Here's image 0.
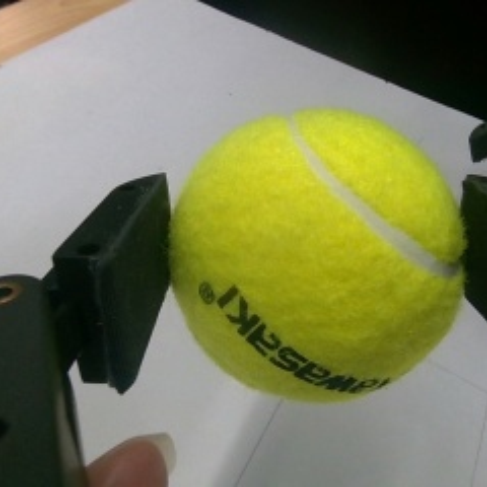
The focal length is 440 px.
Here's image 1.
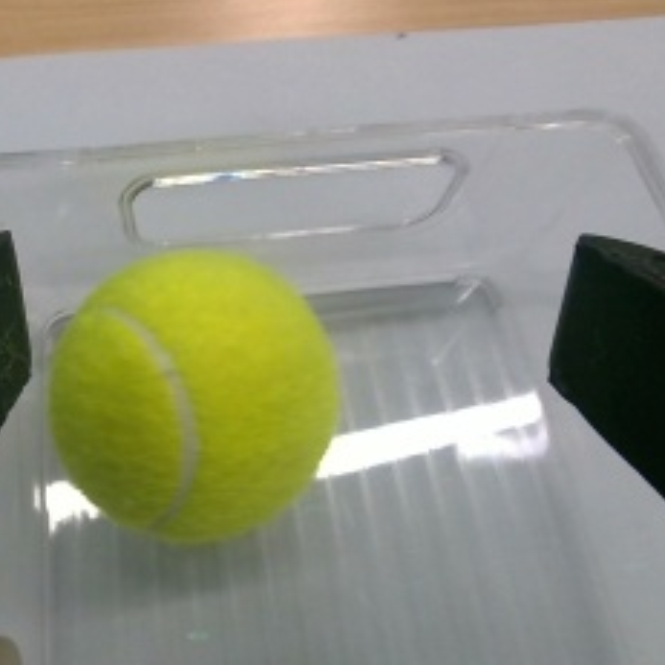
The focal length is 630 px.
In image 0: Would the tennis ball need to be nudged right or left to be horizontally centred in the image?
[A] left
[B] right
A

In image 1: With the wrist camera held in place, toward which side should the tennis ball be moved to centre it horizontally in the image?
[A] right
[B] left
A

